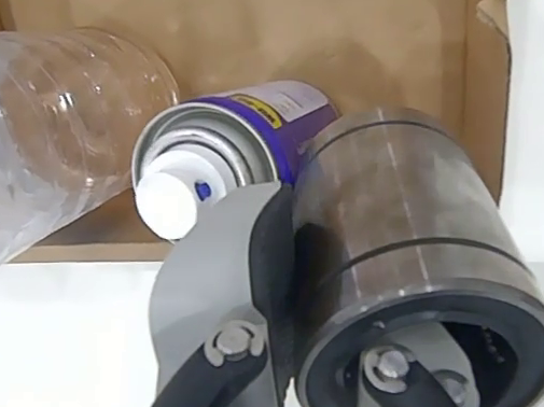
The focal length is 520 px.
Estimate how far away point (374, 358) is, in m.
0.098
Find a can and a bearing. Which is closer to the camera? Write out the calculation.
Can: at (242, 137), depth ≈ 14.3 cm
Bearing: at (423, 224), depth ≈ 11.4 cm
Depths: 11.4 < 14.3
Closer to the camera: bearing
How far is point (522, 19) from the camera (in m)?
0.203
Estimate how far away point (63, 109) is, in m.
0.160
